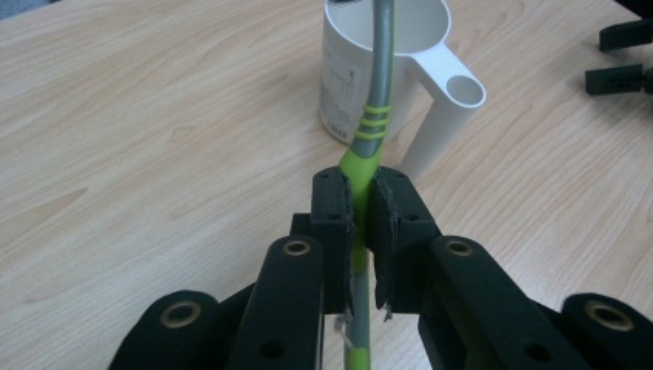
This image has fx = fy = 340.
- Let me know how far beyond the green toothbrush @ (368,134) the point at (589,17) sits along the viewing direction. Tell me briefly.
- Around 27.8 cm deeper.
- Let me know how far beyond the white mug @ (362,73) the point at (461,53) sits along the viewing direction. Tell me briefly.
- Around 13.2 cm deeper.
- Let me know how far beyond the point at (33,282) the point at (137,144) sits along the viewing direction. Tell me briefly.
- Around 4.8 cm deeper.
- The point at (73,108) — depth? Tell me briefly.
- Approximately 25.8 cm.
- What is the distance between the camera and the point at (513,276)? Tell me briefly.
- Roughly 23.2 cm.
